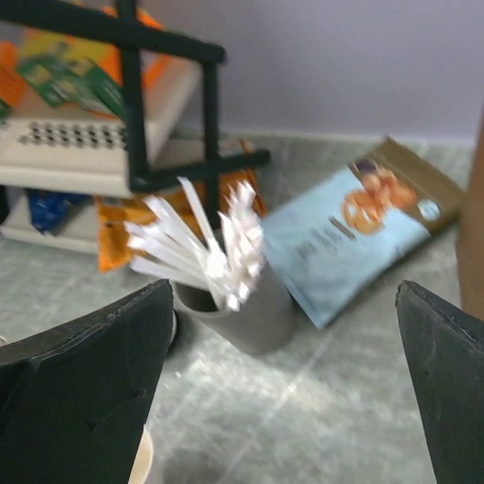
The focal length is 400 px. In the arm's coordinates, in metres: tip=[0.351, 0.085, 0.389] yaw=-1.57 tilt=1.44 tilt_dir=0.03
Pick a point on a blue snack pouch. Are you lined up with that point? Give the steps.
Blue snack pouch: at (342, 237)
Spot straight below the gripper: (374, 423)
Error right in the image: about -0.019 m
Error up in the image: about 0.238 m
Image right, in the arm's axes = (cos(yaw), sin(yaw)) = (cos(-1.57), sin(-1.57)) = (0.001, -1.000)
Image up, in the arm's axes = (-sin(yaw), cos(yaw)) = (1.000, 0.001)
Move = error right * image right + error up * image up = -0.019 * (0.001, -1.000) + 0.238 * (1.000, 0.001) = (0.238, 0.019) m
Goal = tip + move = (0.351, 0.085) + (0.238, 0.019) = (0.589, 0.104) m
Distance to move = sqrt(0.238^2 + 0.019^2) = 0.239 m
Lined up (within 0.02 m)? 0.239 >= 0.02, so no
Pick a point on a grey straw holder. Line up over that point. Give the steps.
Grey straw holder: at (246, 314)
Spot straight below the gripper: (374, 423)
Error right in the image: about -0.113 m
Error up in the image: about 0.093 m
Image right, in the arm's axes = (cos(yaw), sin(yaw)) = (cos(-1.57), sin(-1.57)) = (0.001, -1.000)
Image up, in the arm's axes = (-sin(yaw), cos(yaw)) = (1.000, 0.001)
Move = error right * image right + error up * image up = -0.113 * (0.001, -1.000) + 0.093 * (1.000, 0.001) = (0.093, 0.113) m
Goal = tip + move = (0.351, 0.085) + (0.093, 0.113) = (0.444, 0.198) m
Distance to move = sqrt(0.093^2 + 0.113^2) = 0.146 m
Lined up before the move (within 0.02 m)? 0.146 >= 0.02, so no
